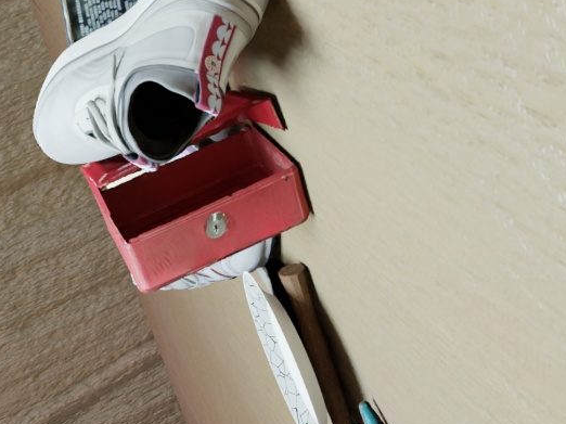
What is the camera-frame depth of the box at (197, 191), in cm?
82.2
